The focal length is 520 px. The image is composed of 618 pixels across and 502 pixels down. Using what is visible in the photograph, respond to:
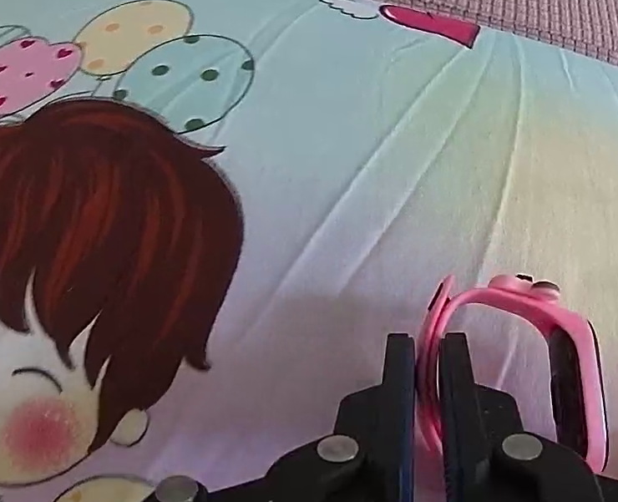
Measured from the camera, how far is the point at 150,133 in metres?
0.181

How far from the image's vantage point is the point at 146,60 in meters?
0.203

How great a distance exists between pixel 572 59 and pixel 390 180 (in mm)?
137

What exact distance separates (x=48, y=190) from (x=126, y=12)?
0.360ft

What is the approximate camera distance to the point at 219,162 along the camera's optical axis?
176mm

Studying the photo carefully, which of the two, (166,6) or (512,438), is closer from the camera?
(512,438)

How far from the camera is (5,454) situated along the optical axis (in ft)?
0.418

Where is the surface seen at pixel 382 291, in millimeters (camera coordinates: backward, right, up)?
(-154, 22, -12)

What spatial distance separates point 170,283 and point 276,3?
0.504 ft

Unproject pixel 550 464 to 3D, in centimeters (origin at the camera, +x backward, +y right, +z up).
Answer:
(-6.9, 3.6, -3.4)

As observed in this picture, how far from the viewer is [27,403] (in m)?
0.134

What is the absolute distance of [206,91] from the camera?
19.4 centimetres

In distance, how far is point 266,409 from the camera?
0.137 metres

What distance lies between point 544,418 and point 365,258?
73 millimetres

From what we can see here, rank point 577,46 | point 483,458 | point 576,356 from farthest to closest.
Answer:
point 577,46, point 576,356, point 483,458

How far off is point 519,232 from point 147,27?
7.35 inches

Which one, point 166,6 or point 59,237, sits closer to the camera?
point 59,237

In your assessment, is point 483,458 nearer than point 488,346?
Yes

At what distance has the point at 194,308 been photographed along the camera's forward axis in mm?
150

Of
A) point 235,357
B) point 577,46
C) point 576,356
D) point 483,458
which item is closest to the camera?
point 483,458

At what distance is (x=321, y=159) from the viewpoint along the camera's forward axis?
178mm

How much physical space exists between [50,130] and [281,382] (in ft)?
0.431

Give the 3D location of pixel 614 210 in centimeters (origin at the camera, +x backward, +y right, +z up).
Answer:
(-17.0, 11.5, 1.5)
